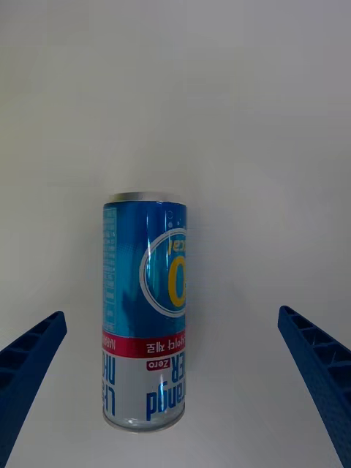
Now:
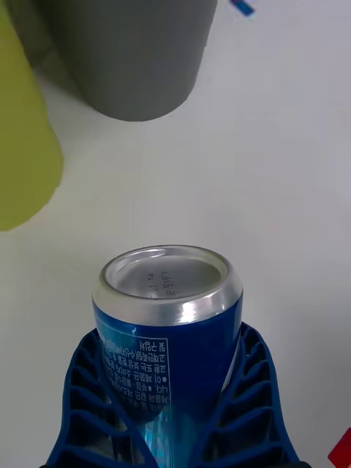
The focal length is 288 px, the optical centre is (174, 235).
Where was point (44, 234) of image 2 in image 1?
out of view
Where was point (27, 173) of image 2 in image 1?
out of view
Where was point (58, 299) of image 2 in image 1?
[21, 228]
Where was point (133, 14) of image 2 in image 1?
out of view
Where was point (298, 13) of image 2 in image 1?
out of view
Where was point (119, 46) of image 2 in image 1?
out of view
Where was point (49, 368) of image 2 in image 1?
[32, 310]
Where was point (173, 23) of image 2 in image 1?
out of view
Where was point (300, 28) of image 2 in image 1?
out of view
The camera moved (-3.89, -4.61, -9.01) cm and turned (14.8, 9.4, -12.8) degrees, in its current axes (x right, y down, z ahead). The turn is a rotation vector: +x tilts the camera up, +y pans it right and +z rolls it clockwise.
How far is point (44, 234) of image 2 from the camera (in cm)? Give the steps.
In image 1: out of view, so can't triangulate
Estimated depth ≈ 30.5 cm
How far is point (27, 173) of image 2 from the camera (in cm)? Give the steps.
In image 1: out of view, so can't triangulate
Estimated depth ≈ 25.5 cm
